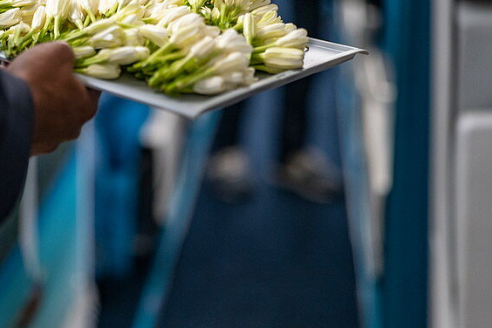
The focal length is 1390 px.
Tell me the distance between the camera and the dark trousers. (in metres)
around 4.10 m
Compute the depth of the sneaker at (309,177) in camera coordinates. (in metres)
around 4.44 m
